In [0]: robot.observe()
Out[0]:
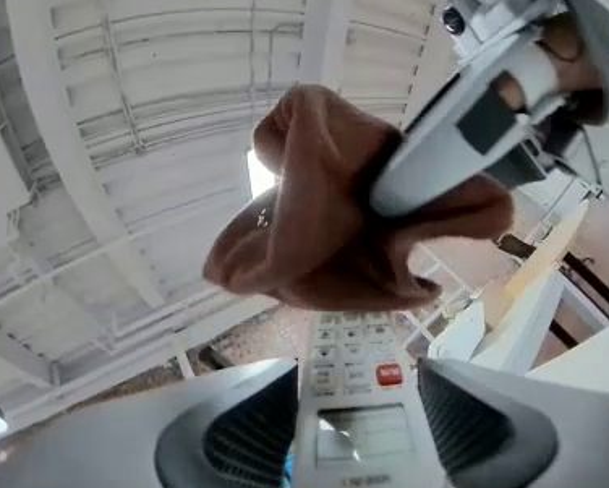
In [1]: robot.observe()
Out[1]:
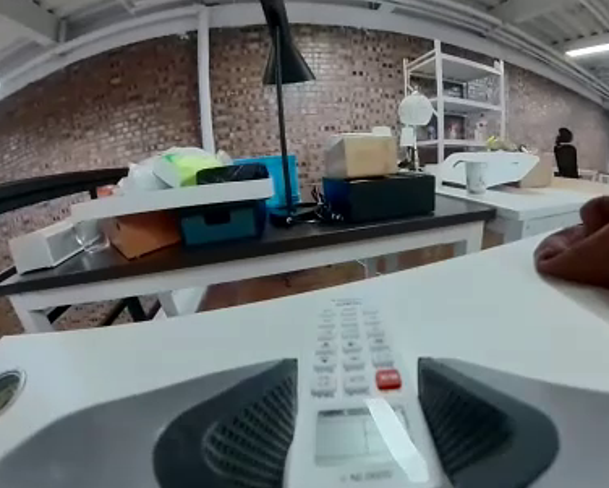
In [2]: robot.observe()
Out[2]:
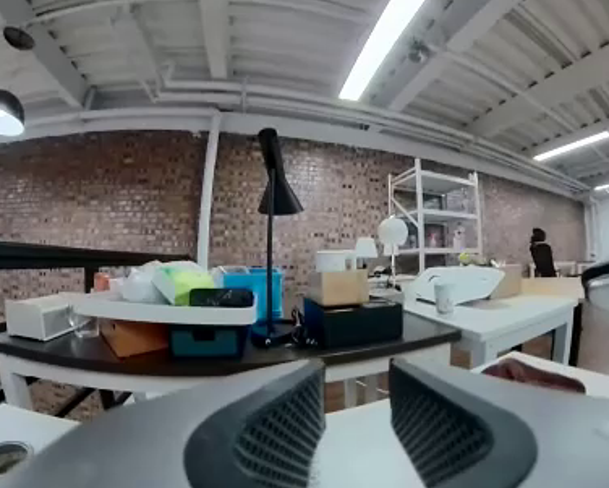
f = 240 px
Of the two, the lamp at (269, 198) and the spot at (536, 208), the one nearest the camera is the lamp at (269, 198).
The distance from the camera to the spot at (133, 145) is 2.47 meters.
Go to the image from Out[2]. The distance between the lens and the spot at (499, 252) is 3.34 meters.
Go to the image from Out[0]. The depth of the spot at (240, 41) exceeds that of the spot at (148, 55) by 0.22 meters.
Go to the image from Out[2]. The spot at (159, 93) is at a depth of 2.17 meters.
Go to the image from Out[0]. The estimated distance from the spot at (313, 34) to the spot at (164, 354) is 3.40 meters.
